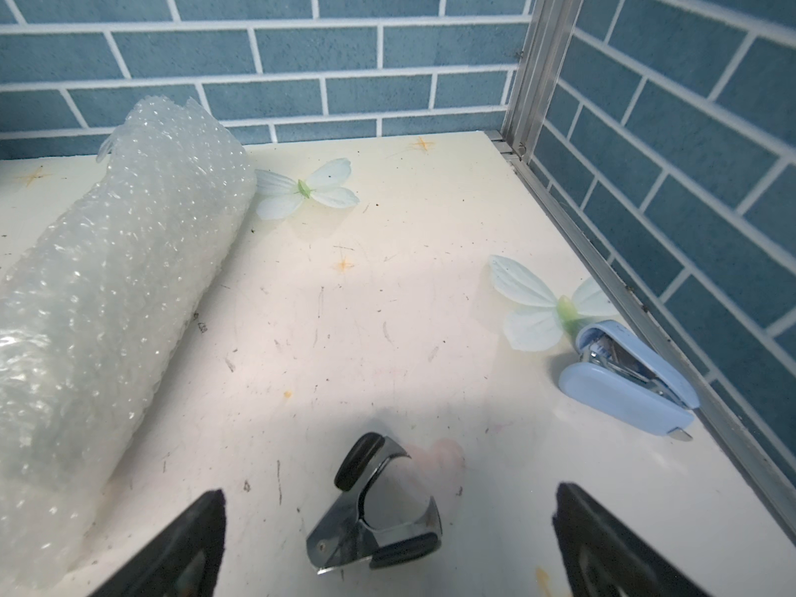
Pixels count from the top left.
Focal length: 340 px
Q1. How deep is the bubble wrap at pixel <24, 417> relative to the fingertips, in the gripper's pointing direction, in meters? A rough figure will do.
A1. Looks like 0.03 m.

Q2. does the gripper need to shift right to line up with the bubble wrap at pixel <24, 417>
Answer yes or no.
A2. No

